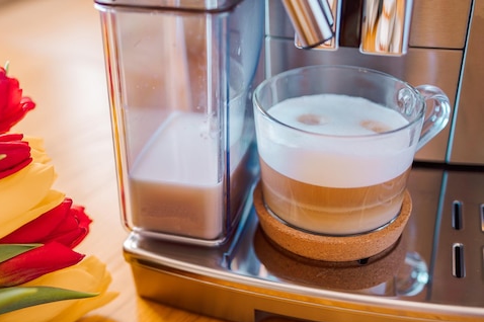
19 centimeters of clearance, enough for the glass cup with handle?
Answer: Yes
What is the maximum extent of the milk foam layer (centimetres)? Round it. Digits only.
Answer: 8
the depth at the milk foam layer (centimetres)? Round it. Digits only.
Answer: 56
